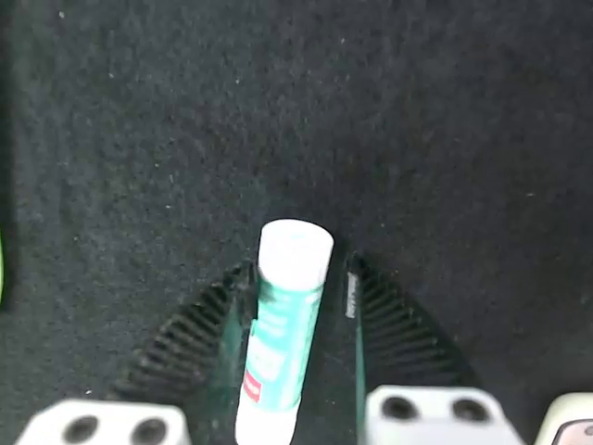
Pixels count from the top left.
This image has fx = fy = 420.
The glue stick at pixel (283, 324) sits 4.8 in from the camera.
From the camera's viewpoint, the farther of point (523, 66) and point (318, 351) is point (318, 351).
The camera sees point (391, 124) at a depth of 4.3 in.
By my estimate, point (164, 66) is 4.2 in from the camera.
Point (139, 362) and the glue stick at pixel (283, 324) are 1.7 in apart.
From the viewpoint of this photo, point (84, 217) is 4.9 in away.
